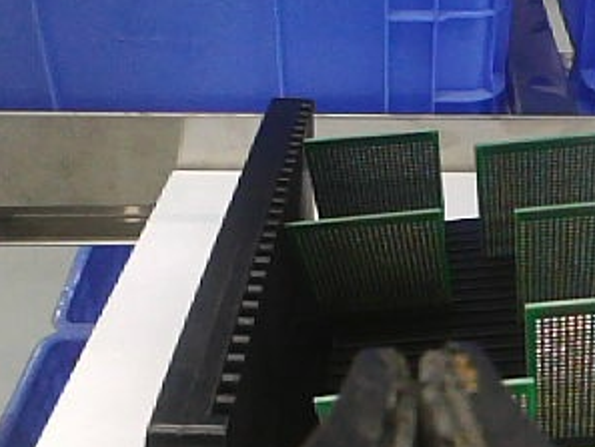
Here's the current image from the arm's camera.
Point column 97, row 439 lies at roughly 40.1cm from the camera.
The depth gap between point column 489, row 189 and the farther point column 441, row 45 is 15.9cm.
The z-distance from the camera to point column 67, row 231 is 66.0cm.
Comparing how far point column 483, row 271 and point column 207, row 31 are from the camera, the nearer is point column 483, row 271.
